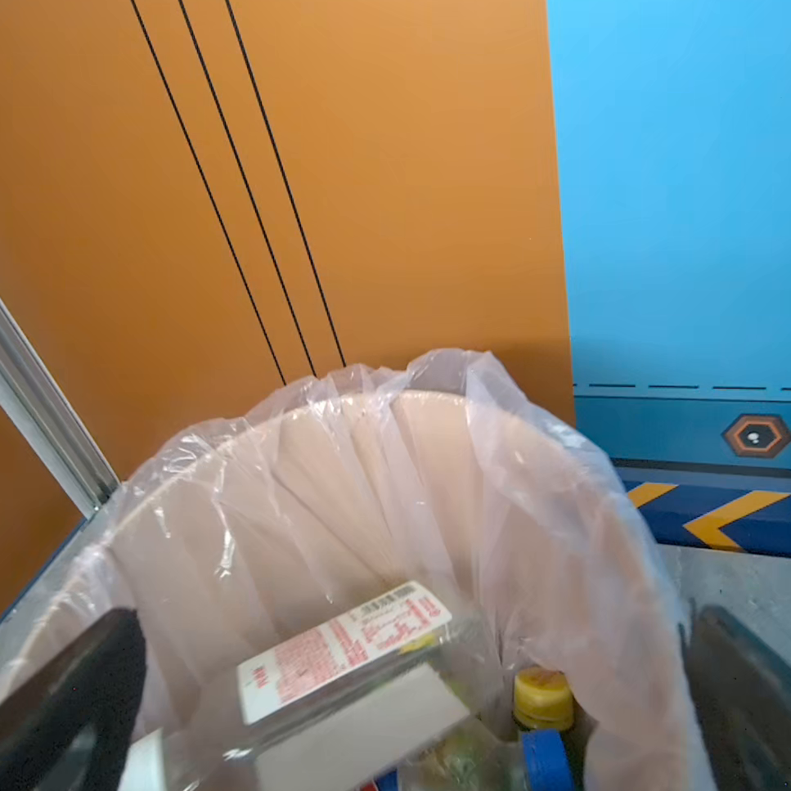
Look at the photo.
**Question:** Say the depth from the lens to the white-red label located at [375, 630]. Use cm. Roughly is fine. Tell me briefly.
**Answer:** Its depth is about 23 cm.

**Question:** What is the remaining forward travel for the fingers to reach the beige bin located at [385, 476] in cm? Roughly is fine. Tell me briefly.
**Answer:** Approximately 16 cm.

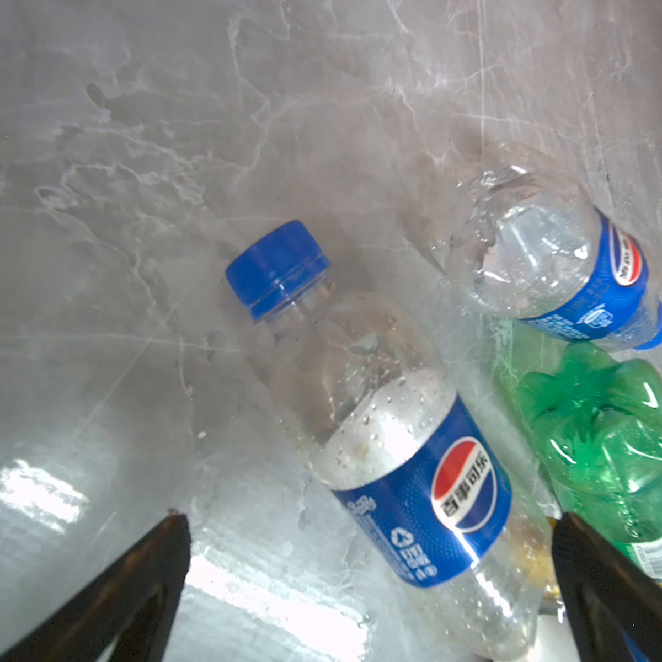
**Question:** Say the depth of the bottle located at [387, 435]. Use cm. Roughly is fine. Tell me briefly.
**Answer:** Its depth is about 11 cm.

